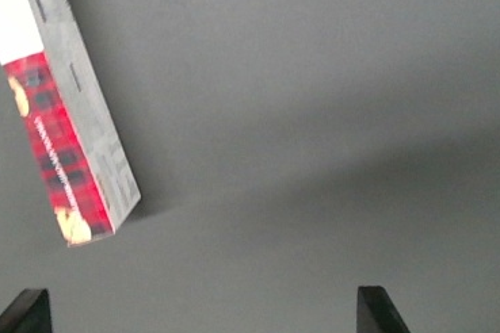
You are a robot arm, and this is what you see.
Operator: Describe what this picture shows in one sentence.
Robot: A long box with red plaid and grey sides sits at the upper left of a grey surface, while two dark gripper fingertips poke in from the bottom.
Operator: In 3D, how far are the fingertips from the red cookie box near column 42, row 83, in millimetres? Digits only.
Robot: 258
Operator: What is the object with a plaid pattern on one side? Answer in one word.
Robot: Box
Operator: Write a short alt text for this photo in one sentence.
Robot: A red plaid and grey box lies on a plain grey surface, with two dark gripper tips at the bottom edge.
